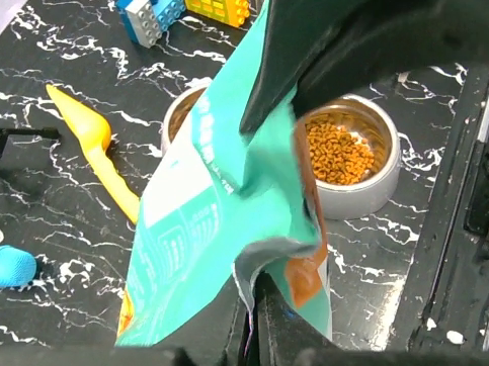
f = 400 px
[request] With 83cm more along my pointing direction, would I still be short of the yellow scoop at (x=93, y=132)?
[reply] No
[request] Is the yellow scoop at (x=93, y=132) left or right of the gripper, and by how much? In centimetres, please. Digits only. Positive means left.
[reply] +21
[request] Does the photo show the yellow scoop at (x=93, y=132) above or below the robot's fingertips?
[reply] Above
